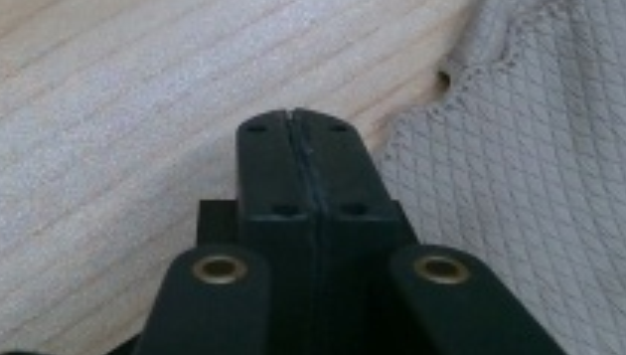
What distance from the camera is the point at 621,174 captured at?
0.122 metres

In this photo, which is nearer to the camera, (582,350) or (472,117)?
(582,350)

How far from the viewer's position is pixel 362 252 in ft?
0.256

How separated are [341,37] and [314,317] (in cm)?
6.3

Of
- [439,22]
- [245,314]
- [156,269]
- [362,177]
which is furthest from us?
[439,22]

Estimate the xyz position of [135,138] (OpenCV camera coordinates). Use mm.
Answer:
(-32, -7, 113)

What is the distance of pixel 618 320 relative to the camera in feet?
0.337

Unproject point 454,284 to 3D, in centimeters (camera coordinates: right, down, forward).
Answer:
(1.4, 1.1, 7.1)

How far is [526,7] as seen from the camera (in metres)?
0.130

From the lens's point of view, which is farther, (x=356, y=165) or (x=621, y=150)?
(x=621, y=150)

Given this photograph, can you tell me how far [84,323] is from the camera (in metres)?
0.102

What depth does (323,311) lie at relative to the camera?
0.079 m

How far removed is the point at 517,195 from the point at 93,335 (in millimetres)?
76

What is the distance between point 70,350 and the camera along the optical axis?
3.97 inches

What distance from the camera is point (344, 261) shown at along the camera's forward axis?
78mm

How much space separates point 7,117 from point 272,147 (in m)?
0.054

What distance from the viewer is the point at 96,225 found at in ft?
0.352

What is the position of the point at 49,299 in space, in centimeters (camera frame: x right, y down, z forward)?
(-4.3, 2.0, 10.2)

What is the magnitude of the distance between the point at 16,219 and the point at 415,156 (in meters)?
0.071

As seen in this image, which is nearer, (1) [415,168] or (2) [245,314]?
(2) [245,314]

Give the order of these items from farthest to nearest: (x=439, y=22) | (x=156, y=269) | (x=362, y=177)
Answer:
(x=439, y=22)
(x=156, y=269)
(x=362, y=177)

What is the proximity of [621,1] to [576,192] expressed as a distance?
0.133 feet
